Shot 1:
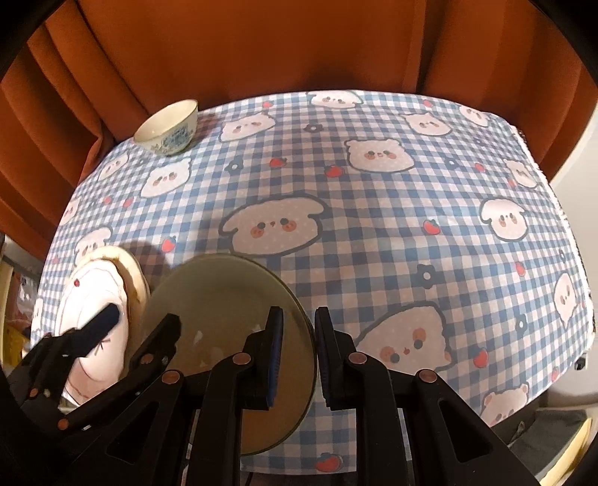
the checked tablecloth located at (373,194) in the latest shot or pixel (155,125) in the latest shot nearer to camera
The checked tablecloth located at (373,194) in the latest shot.
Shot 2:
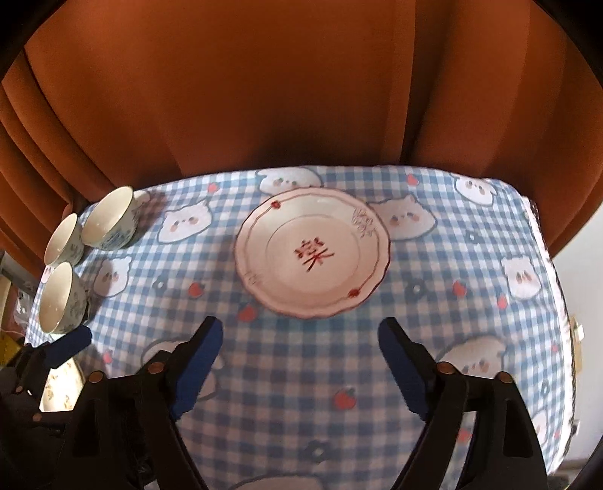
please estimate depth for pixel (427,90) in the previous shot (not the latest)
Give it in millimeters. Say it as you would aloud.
Three hundred forty-eight millimetres.
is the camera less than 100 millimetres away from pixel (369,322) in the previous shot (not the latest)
No.
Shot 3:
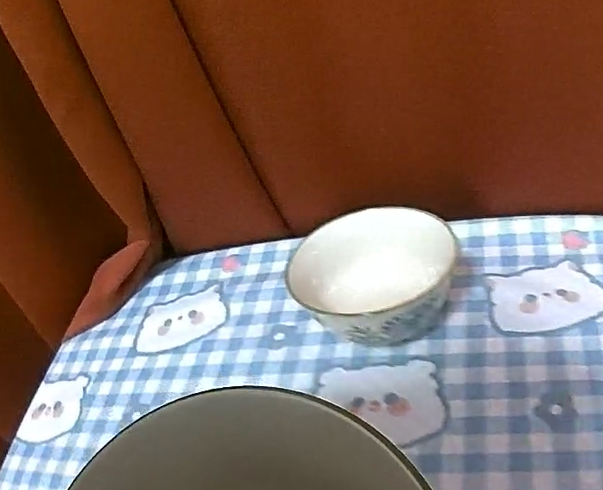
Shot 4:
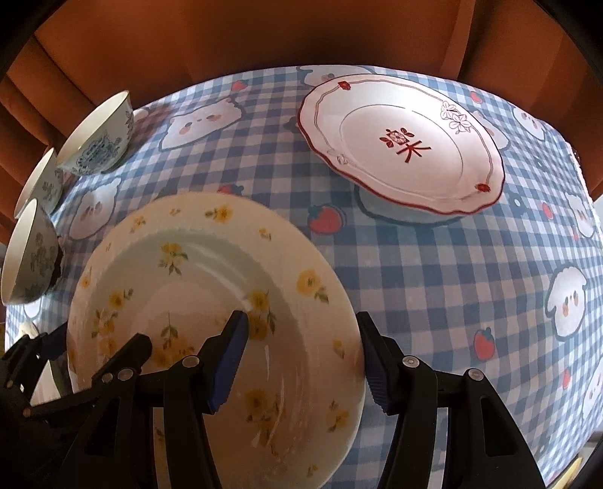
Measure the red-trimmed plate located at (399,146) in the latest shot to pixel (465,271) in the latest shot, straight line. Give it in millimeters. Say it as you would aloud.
One hundred eleven millimetres.
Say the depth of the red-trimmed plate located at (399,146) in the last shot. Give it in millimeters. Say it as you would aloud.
One hundred sixty-four millimetres.
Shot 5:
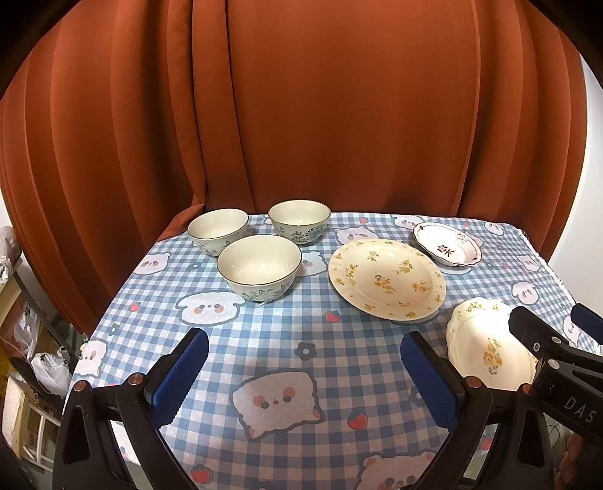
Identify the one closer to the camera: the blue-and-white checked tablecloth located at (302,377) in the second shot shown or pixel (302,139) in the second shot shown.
The blue-and-white checked tablecloth located at (302,377) in the second shot shown.
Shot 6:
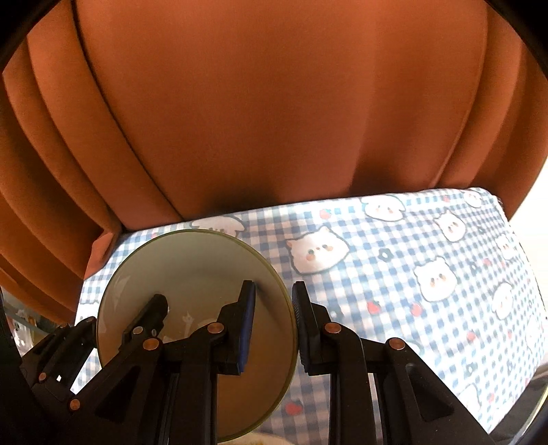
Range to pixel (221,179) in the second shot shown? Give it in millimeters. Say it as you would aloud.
Three hundred sixty-nine millimetres.
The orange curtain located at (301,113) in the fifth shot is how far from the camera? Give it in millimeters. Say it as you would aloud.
Four hundred twenty-nine millimetres.
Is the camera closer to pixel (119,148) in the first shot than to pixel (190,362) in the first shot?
No.
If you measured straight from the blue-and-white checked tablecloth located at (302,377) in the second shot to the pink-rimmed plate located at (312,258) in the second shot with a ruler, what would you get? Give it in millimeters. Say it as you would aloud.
One hundred thirty-four millimetres.
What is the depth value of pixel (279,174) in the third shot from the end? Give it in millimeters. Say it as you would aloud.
One hundred sixty-nine millimetres.
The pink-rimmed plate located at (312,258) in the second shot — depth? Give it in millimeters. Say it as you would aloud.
Two hundred seventy-three millimetres.
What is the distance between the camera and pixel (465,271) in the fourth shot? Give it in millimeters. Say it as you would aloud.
One hundred thirty-one millimetres.
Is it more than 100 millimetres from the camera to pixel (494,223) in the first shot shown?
Yes.
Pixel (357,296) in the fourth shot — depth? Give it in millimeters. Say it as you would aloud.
One hundred thirty-three millimetres.
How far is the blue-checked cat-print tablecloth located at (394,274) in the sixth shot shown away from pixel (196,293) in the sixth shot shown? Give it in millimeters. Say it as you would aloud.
Three hundred two millimetres.
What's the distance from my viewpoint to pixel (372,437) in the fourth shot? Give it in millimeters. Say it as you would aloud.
One hundred one millimetres.
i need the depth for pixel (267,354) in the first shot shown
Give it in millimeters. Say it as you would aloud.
Eighty-one millimetres.
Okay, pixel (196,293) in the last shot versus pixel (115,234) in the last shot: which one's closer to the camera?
Pixel (196,293) in the last shot.
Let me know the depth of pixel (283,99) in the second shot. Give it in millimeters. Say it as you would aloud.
Two hundred sixty-one millimetres.
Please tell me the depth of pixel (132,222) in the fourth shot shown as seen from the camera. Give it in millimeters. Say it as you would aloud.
One hundred twenty-three millimetres.
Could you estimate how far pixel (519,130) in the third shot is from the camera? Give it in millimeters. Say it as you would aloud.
Four hundred seventeen millimetres.
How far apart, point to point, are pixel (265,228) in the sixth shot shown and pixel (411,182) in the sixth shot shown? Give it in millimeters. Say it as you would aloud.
Three hundred thirty-four millimetres.
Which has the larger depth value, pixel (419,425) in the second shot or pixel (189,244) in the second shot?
Pixel (189,244) in the second shot.
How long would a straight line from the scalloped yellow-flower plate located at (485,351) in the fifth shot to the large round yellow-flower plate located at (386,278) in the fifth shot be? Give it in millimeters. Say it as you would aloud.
Two hundred nineteen millimetres.
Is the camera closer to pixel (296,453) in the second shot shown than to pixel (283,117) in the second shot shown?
Yes.
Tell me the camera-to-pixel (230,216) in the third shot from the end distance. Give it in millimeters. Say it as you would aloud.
One hundred seventeen millimetres.
